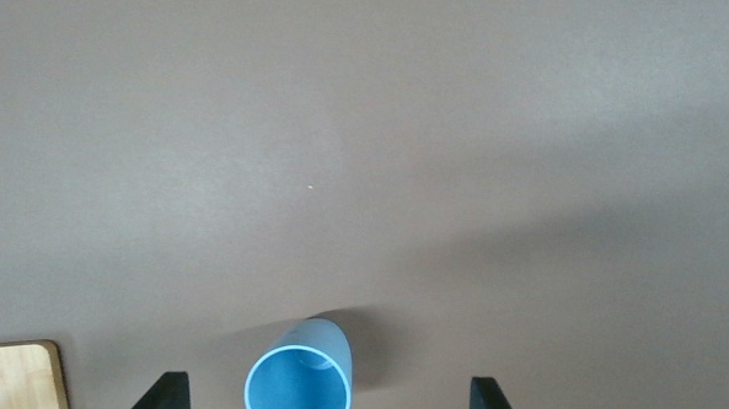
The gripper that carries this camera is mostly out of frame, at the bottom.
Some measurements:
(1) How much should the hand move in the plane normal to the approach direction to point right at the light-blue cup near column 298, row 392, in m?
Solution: Left: 0.045 meters / down: 0.108 meters
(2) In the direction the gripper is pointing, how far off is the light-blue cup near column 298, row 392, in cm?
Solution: 24.3 centimeters
